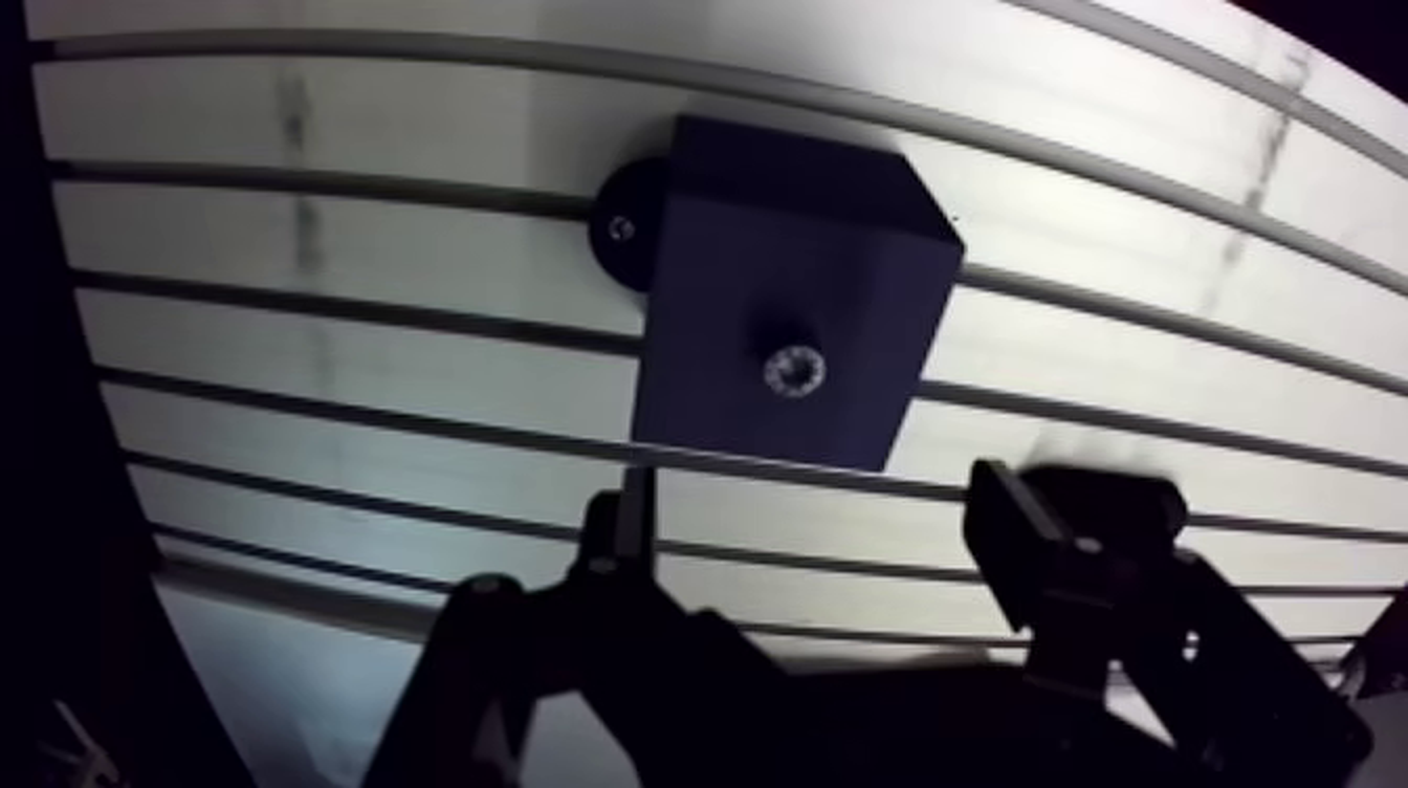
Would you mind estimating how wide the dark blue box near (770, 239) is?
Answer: A gripper closing on the dark blue box near (770, 239) needs an opening of about 2.9 inches.
